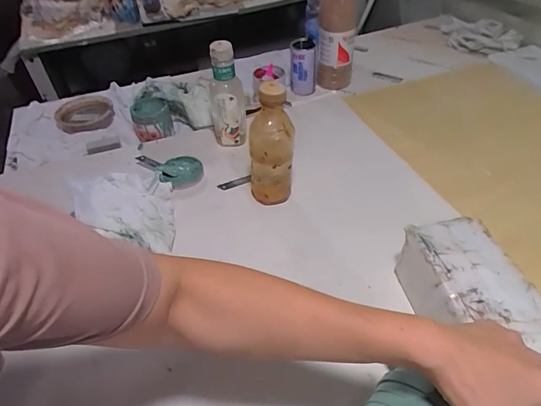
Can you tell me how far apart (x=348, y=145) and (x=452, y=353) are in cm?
53.5

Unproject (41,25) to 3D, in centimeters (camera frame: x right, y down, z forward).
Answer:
(-84.1, -65.0, 139.7)

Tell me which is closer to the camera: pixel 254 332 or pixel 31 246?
pixel 31 246

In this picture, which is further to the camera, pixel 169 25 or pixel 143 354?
pixel 169 25

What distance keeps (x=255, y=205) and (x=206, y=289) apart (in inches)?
15.30

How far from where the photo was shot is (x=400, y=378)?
350 mm

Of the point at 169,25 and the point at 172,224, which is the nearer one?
the point at 172,224

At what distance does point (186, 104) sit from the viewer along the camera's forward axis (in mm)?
813

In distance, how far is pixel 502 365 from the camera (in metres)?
0.278

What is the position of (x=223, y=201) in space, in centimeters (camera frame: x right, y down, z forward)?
(-8.5, -0.3, 68.8)

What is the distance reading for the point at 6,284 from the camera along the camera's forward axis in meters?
0.201

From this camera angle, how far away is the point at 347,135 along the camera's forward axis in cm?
78.3

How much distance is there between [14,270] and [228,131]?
0.593m

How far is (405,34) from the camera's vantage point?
122.8 centimetres

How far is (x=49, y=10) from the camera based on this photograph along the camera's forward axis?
4.512ft

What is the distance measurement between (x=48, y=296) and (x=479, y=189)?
2.296 feet

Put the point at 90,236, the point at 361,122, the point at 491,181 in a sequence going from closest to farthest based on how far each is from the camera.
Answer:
1. the point at 90,236
2. the point at 491,181
3. the point at 361,122

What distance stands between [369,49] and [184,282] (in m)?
1.082

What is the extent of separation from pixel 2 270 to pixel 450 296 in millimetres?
421

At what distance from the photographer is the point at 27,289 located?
210 mm

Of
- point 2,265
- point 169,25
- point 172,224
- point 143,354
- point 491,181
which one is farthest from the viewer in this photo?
point 169,25

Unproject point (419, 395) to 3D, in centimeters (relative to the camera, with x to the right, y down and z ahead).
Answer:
(12.6, 16.3, 32.2)

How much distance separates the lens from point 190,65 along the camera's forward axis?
4.870 feet
